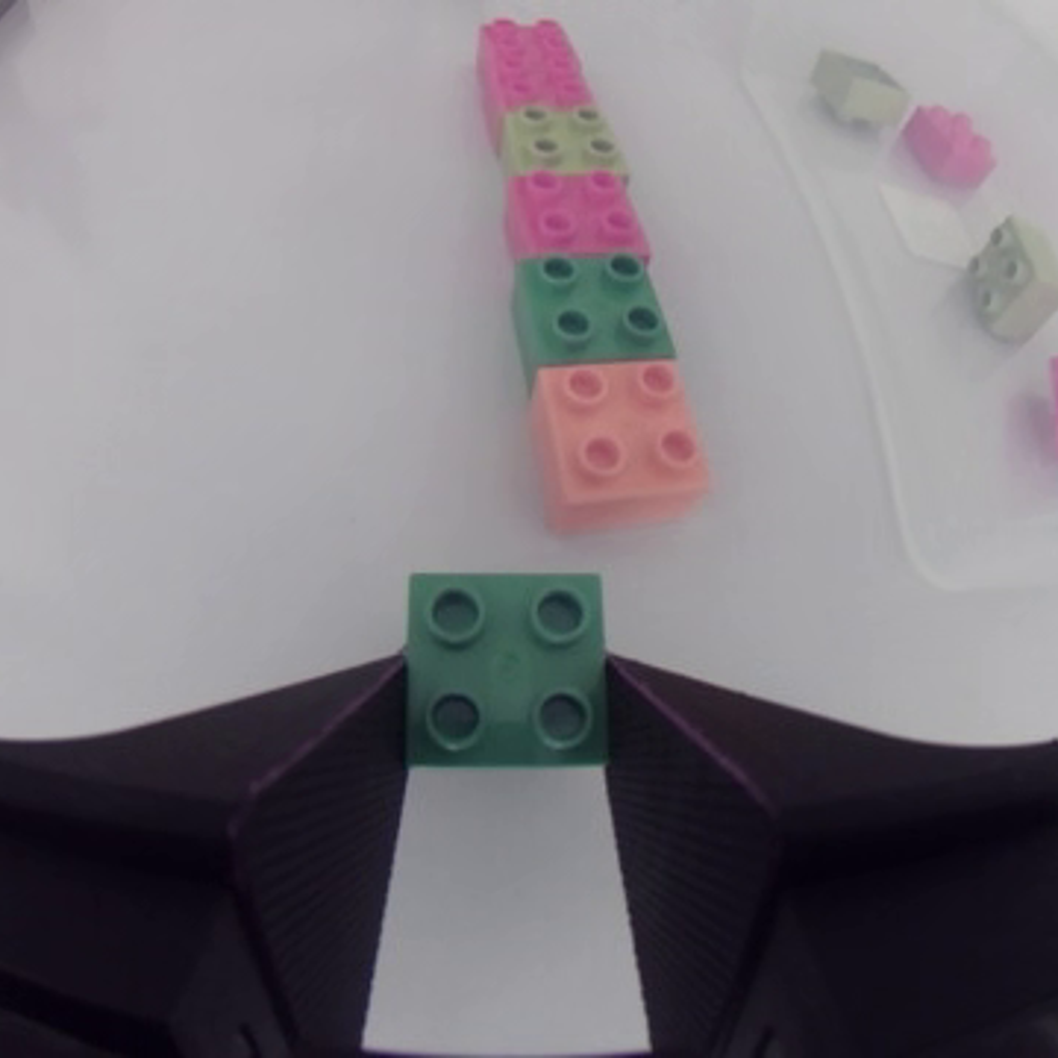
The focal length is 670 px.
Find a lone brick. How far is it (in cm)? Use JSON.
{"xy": [506, 668], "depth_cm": 9.8}
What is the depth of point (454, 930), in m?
0.11
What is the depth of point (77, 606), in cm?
12.8
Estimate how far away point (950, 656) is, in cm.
14.4
